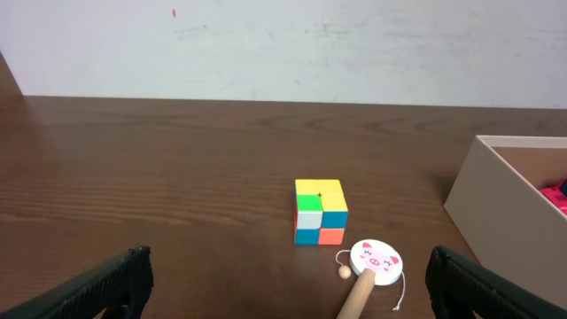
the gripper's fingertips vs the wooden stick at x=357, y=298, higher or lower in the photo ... Higher.
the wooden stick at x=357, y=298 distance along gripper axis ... 0.097 metres.
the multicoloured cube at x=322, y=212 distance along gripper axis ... 0.157 metres.
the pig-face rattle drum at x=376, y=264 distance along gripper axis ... 0.132 metres.
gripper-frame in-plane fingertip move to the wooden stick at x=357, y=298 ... Right 0.061 metres; down 0.142 metres.
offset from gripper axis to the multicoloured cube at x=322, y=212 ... Right 0.035 metres; down 0.096 metres.
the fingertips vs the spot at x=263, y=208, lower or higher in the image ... Lower.
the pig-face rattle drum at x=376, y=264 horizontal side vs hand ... Right.
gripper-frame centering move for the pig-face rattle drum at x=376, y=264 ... Right 0.087 metres; down 0.139 metres.
